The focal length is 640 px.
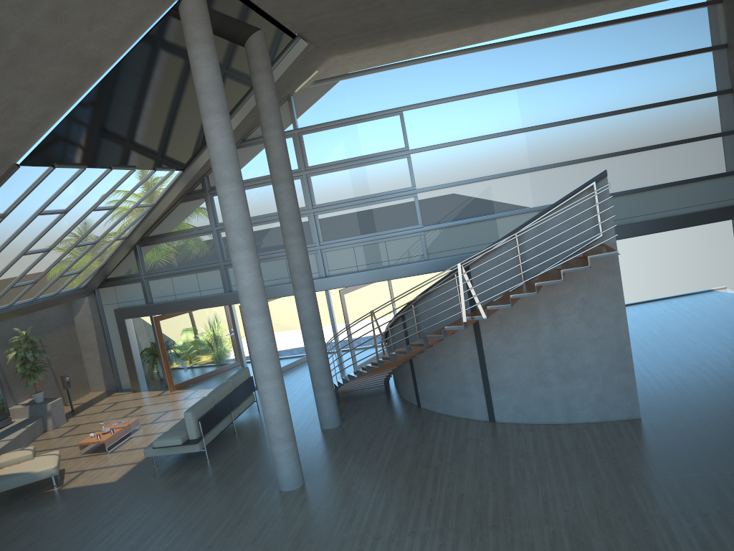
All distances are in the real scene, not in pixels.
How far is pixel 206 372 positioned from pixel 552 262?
35.5ft

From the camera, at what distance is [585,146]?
559 inches

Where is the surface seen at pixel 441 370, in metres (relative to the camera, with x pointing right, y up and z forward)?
(1.26, -1.61, 10.76)

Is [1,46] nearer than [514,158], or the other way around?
[1,46]

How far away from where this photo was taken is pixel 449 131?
1426 cm

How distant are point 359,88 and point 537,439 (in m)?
8.76

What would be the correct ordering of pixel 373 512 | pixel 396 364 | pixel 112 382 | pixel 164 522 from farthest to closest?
pixel 112 382, pixel 396 364, pixel 164 522, pixel 373 512

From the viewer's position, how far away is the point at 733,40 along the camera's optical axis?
44.2ft

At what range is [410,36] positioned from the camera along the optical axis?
13674 millimetres

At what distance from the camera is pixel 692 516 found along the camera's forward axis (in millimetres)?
6596

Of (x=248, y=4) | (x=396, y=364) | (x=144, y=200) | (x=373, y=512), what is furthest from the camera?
(x=144, y=200)

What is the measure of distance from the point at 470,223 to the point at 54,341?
11.3 m

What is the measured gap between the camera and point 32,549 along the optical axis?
870 cm

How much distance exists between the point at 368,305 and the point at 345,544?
27.8 ft

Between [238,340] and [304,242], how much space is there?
566cm

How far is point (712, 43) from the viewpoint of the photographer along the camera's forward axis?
13.9 metres

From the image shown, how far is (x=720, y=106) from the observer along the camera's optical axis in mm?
14037

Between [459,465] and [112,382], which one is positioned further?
[112,382]

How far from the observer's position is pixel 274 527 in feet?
26.4

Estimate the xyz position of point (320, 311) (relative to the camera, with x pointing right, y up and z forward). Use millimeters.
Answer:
(-1819, -1396, 25004)

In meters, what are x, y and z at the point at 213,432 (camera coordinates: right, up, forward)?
(-2.73, -2.79, 11.29)

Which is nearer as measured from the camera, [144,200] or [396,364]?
[396,364]

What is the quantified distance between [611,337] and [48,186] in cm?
905
